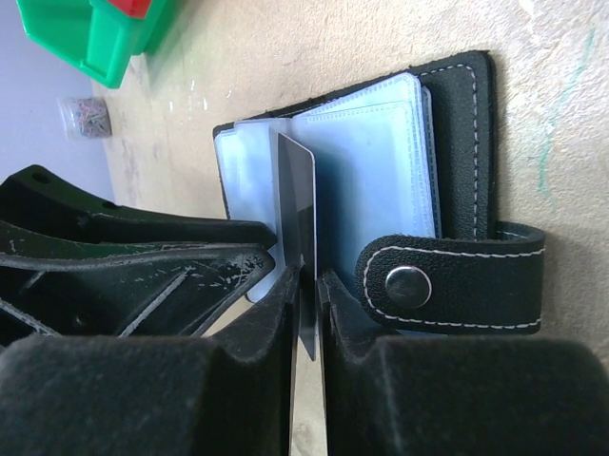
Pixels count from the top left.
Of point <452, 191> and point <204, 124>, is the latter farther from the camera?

yes

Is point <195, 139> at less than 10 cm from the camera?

no

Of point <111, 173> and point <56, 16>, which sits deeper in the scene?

point <111, 173>

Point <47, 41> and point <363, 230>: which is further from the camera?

point <47, 41>

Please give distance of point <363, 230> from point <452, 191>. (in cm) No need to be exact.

3 cm

